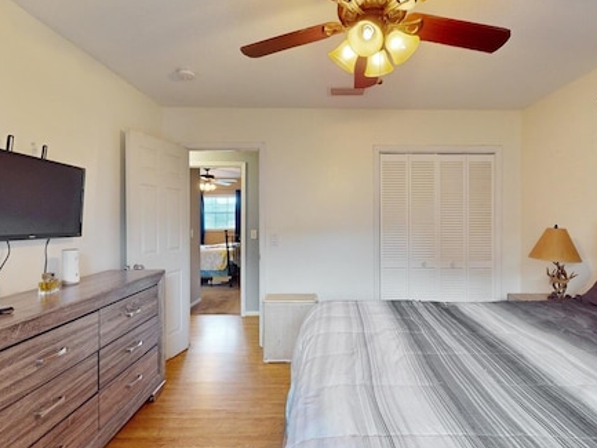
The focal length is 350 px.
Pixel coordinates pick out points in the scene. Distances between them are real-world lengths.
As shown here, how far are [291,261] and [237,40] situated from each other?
6.81ft

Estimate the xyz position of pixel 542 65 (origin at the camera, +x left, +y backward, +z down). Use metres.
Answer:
(-1.79, -2.40, -1.16)

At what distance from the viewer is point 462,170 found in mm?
3509

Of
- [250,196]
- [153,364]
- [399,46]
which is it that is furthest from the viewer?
[250,196]

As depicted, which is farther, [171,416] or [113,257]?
[113,257]

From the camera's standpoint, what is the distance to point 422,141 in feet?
11.5

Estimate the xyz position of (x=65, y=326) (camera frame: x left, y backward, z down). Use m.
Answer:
(1.03, -1.67, 0.46)

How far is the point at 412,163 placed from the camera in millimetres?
3537

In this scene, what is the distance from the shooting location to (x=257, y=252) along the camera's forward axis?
4.65 meters

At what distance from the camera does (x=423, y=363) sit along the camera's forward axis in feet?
4.23

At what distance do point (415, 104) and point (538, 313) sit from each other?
220 centimetres

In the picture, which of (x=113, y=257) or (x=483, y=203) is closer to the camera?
(x=113, y=257)

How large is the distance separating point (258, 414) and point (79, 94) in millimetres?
2398

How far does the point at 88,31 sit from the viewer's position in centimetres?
220

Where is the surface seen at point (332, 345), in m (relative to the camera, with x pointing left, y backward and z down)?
(-0.15, -1.50, 0.52)

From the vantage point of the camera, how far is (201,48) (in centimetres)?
235

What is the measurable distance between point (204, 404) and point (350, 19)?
244cm

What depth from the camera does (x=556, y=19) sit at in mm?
1841

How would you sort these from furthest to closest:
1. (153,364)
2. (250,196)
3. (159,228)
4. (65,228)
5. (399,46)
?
(250,196), (159,228), (153,364), (65,228), (399,46)

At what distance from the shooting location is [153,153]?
3.11 meters

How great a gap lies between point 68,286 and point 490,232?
3.59 m

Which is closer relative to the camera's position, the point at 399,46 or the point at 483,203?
the point at 399,46

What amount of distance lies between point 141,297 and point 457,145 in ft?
10.3
